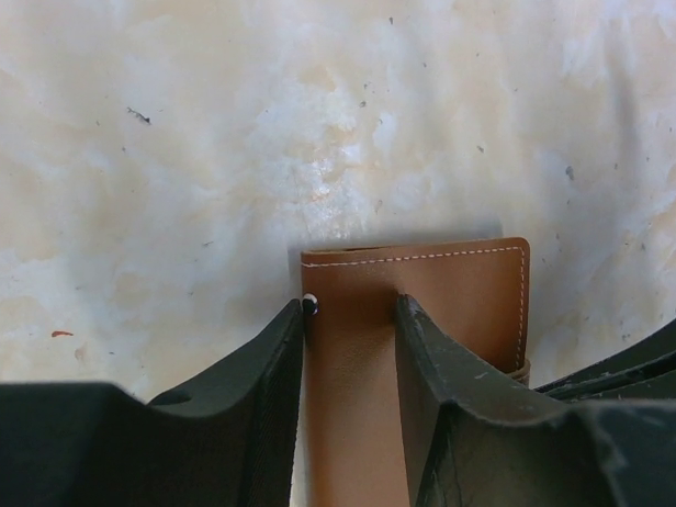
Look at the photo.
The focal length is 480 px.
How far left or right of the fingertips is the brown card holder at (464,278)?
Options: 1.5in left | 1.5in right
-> 1.5in right
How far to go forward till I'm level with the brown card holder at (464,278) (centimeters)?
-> 1.6cm
